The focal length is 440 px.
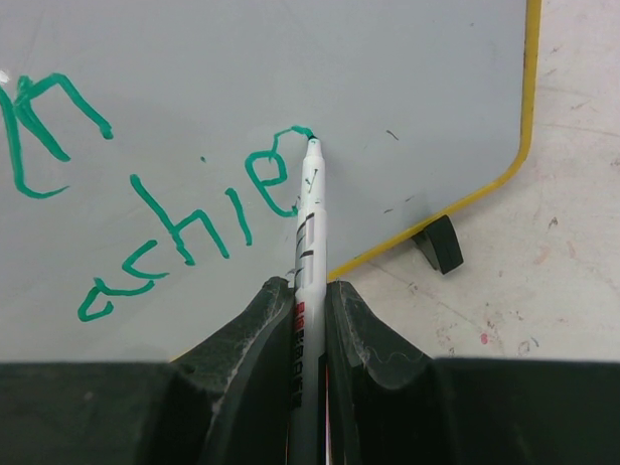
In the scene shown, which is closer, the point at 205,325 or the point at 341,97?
the point at 341,97

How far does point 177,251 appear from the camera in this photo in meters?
0.171

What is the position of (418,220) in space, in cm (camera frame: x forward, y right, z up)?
(19.8, 4.9, 0.5)

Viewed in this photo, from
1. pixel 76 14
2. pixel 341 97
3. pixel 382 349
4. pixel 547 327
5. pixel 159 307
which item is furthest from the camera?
pixel 547 327

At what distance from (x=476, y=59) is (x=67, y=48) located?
11.9 centimetres

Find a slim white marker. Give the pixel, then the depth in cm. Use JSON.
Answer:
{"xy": [309, 209], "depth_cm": 13.5}

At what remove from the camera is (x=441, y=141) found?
16.3 centimetres

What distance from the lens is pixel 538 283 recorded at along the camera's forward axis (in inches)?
8.93

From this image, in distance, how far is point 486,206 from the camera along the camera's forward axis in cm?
23.9

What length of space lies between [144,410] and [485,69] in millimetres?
148

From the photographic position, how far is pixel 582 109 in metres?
0.248

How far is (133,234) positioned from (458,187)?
5.21 inches

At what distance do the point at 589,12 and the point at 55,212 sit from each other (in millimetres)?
310

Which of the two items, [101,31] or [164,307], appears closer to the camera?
[101,31]

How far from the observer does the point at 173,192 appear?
15.3 cm

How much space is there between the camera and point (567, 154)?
9.54 inches

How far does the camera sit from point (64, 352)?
18.5 centimetres

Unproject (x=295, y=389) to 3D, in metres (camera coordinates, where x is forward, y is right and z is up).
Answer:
(0.105, -0.003, -0.038)
